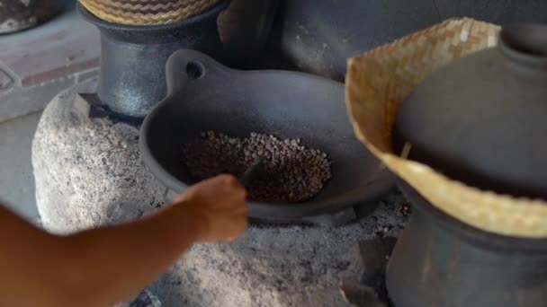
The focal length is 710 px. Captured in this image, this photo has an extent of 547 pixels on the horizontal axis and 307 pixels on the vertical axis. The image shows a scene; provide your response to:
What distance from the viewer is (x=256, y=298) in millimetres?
990

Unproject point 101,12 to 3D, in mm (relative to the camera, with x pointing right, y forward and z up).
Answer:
(-311, 1286, 256)

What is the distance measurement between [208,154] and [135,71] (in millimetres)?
286

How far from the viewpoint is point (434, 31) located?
2.78 ft

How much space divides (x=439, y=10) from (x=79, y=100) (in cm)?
71

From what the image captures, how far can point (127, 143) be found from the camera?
1312mm

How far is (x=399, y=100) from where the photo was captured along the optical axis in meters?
0.83

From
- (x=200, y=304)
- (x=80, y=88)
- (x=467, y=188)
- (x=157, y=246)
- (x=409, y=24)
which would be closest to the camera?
(x=467, y=188)

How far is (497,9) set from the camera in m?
1.14

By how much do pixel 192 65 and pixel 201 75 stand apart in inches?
2.3

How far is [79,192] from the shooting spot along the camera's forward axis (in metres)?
1.29

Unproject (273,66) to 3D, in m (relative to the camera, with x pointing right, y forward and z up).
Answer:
(0.00, 1.60, 0.20)

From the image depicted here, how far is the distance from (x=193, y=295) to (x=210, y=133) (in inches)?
11.2

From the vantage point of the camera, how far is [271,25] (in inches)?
63.9

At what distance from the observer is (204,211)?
0.79 metres

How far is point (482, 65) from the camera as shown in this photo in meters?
0.71

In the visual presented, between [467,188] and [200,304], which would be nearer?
[467,188]

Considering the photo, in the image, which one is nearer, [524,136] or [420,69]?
[524,136]

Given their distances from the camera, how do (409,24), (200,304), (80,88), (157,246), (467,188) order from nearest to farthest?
(467,188), (157,246), (200,304), (409,24), (80,88)

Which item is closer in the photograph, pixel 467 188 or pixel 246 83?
pixel 467 188

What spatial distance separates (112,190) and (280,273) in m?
0.38

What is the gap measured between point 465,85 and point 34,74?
4.46 feet

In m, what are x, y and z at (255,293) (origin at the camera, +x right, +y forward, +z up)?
(-0.03, 0.99, -0.20)
